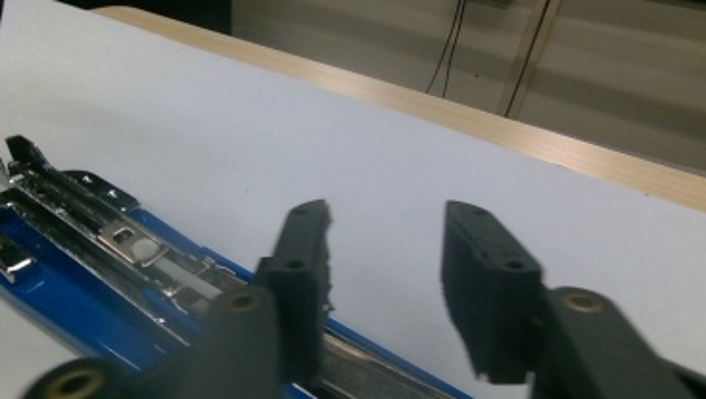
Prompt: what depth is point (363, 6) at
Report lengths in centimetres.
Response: 133.7 centimetres

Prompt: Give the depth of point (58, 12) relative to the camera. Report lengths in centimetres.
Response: 40.7 centimetres

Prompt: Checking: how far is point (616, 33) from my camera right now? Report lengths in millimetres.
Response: 1134 millimetres

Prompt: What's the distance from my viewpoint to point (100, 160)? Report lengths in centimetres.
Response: 22.5 centimetres

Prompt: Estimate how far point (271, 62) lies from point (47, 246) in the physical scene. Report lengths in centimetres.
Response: 31.4 centimetres

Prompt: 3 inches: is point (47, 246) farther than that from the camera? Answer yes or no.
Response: yes

